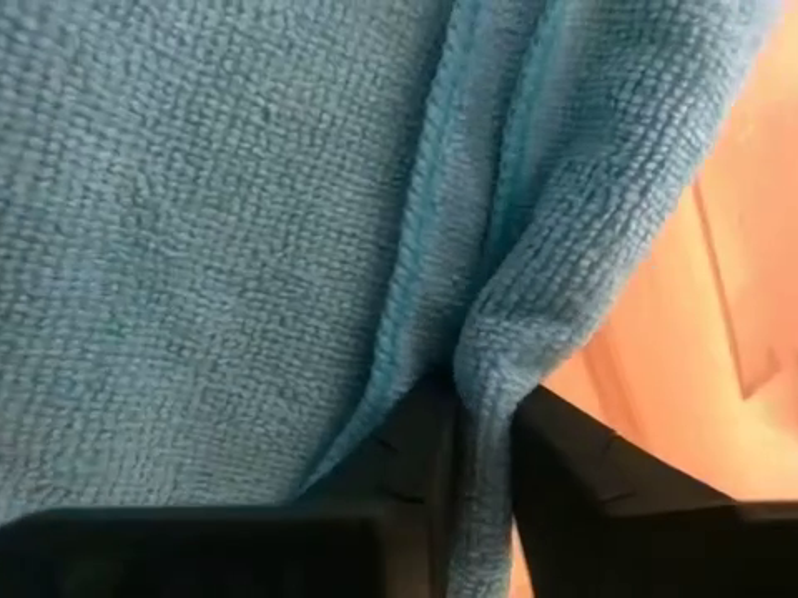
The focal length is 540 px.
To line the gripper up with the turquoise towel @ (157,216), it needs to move 2.2 in to the left.
